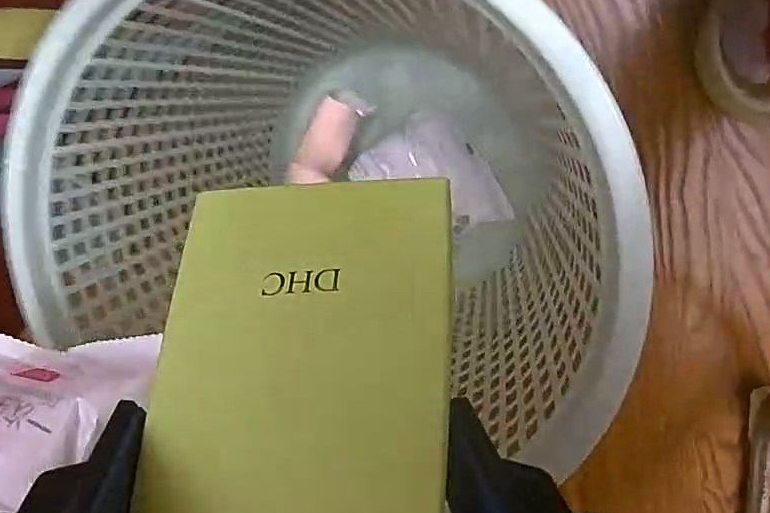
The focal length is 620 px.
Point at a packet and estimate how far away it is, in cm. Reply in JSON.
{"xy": [3, 429], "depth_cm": 13.9}
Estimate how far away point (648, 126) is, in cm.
33.8
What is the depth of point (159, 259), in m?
0.319
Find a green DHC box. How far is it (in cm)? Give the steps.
Location: (305, 390)
Endpoints: (153, 380), (449, 394)
Apparent size = sqrt((449 - 153)**2 + (394 - 380)**2) = 296 px
Actual size ~ 5.7 cm
Depth = focal length * actual size / apparent size = 620 * 5.7 / 296 = 11.9 cm
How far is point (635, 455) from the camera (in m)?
0.401
